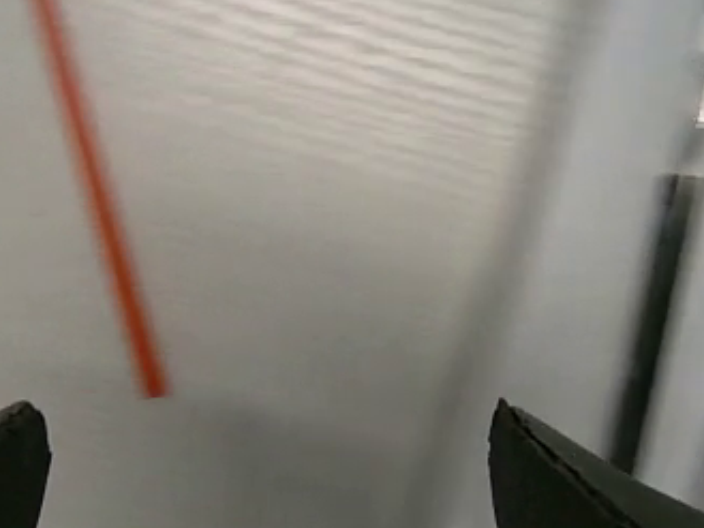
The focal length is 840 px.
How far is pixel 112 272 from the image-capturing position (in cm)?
25.1

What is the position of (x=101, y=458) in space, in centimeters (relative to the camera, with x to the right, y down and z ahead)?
(-8.0, 6.2, 25.8)

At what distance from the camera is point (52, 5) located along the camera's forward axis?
0.24 metres

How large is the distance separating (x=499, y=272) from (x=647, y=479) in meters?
0.08

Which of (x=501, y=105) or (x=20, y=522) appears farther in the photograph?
(x=501, y=105)

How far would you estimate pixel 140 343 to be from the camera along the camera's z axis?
25.4 centimetres

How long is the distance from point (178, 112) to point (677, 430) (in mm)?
180

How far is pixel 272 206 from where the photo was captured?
25.0cm

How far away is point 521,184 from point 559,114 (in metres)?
0.02

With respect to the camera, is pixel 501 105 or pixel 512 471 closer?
pixel 512 471

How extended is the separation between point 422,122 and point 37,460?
15.1 cm

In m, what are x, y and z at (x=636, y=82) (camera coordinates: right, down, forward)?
(0.081, -0.051, 0.248)

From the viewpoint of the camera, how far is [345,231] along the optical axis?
0.827 feet

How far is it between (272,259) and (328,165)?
3.2 centimetres

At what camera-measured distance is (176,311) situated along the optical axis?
0.830ft

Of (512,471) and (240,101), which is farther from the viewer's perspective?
(240,101)

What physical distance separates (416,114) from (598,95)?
52 mm

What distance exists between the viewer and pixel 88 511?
0.26m

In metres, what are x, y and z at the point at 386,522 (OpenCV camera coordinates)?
(0.011, 0.083, 0.263)

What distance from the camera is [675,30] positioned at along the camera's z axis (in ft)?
0.81

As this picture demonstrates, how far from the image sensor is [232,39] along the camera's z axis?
244mm
